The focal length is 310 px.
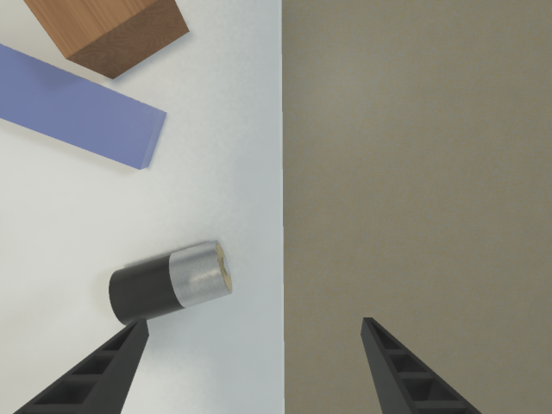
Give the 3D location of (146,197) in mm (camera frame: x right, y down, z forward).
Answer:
(-78, -5, 188)

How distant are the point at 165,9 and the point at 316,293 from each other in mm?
1212

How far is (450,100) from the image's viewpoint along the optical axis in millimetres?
1135

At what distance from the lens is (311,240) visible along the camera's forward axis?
1193mm

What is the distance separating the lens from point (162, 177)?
18.7 cm

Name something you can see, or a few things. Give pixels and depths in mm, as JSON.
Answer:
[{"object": "battery", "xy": [170, 283], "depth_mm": 169}, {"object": "block", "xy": [77, 109], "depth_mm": 158}]

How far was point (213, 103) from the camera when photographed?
0.594 ft

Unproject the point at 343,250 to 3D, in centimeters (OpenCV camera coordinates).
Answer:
(26.3, 16.9, 121.9)

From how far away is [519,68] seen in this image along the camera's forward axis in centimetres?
113.8

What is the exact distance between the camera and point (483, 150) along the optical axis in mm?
1194

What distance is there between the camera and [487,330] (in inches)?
54.68

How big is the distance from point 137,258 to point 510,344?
1.78 metres

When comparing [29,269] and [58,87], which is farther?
[29,269]

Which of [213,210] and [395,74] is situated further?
[395,74]

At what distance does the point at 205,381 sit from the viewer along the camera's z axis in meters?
0.22

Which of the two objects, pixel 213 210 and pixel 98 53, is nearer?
pixel 98 53

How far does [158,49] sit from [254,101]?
5.8 centimetres

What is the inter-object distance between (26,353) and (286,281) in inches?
41.61
